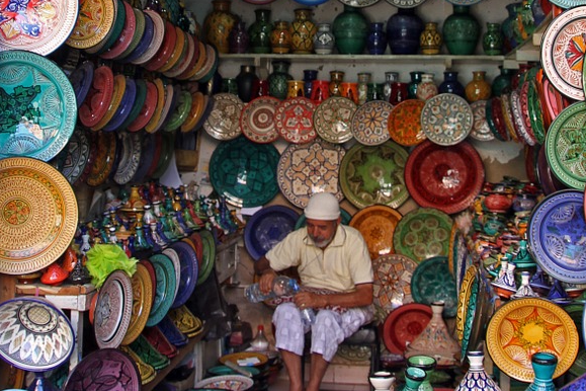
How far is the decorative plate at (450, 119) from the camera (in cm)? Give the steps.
Opposite edges: (420, 119), (473, 119)
True span ≈ 29.5 cm
Span in the image = 473 − 420 = 53 px
Focal length ≈ 910 px
Depth = focal length × true span ÷ span in the image = 910 × 29.5 ÷ 53 = 506.5 cm
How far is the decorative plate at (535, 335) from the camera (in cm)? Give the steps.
Opposite edges: (486, 339), (579, 339)
True span ≈ 31.7 cm
Span in the image = 579 − 486 = 93 px
Depth = focal length × true span ÷ span in the image = 910 × 31.7 ÷ 93 = 310.2 cm
